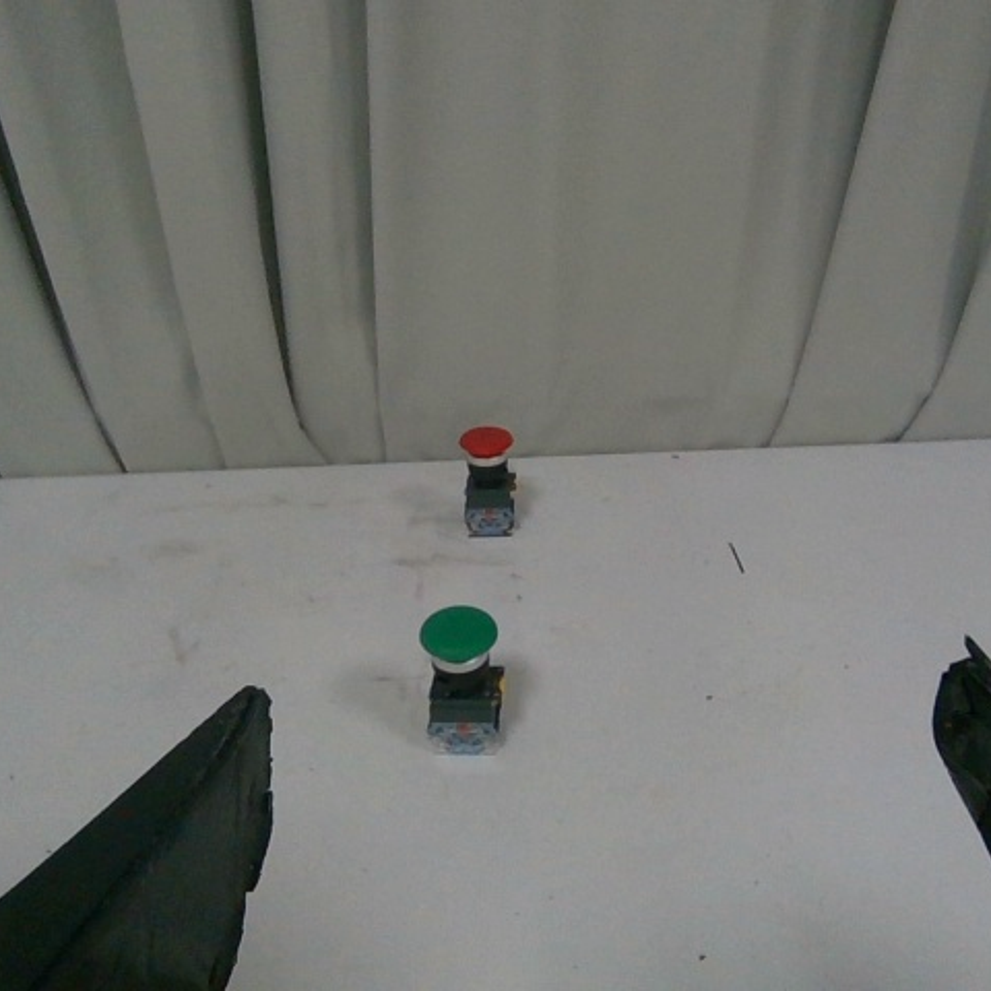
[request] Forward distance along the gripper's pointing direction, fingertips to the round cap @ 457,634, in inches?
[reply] The gripper's remaining advance to be level with the round cap @ 457,634 is 9.4 inches.
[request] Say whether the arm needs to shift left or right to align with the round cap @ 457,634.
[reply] To bring the tool in line with the round cap @ 457,634, nudge it left.
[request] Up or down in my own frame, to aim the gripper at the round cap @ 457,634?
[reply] For pointing at the round cap @ 457,634, the required vertical shift in gripper coordinates is down.
